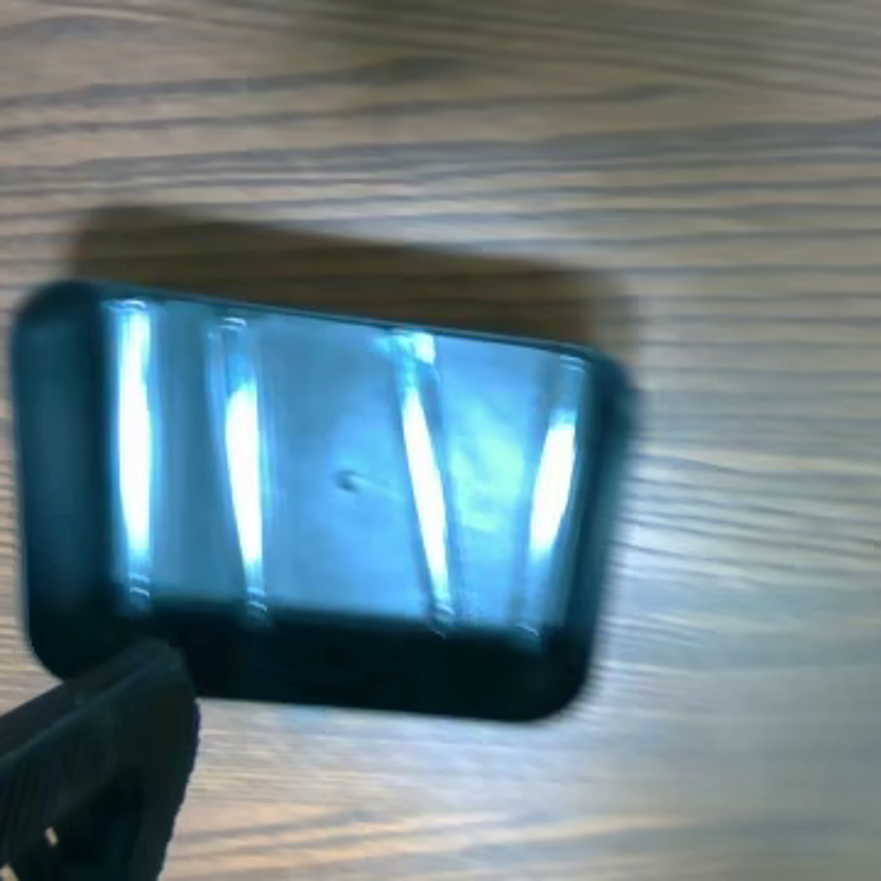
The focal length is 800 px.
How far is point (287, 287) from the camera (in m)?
0.265
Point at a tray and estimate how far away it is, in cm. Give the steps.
Position in the image: (329, 500)
Endpoints: (15, 474), (609, 537)
Apparent size = √((609 − 15)² + (537 − 474)²) = 597 px
Physical size ≈ 19.5 cm
Distance from the camera = focal length × physical size ÷ apparent size = 800 × 19.5 ÷ 597 = 26.1 cm
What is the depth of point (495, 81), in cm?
25.5
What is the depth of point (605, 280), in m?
0.274
